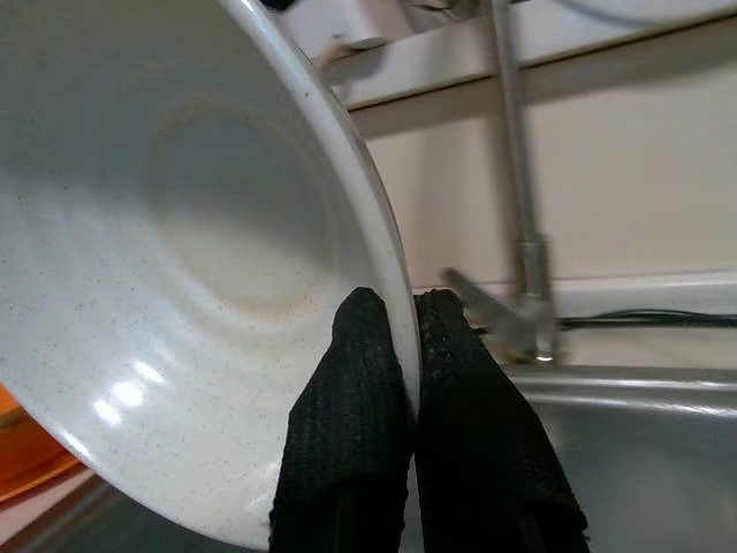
The actual distance between point (420, 334) and point (185, 434) is close to 12 cm.
The estimated distance from point (409, 355) to point (446, 146) is 33 cm.
For point (90, 326) versus point (691, 288), the deeper object is point (691, 288).
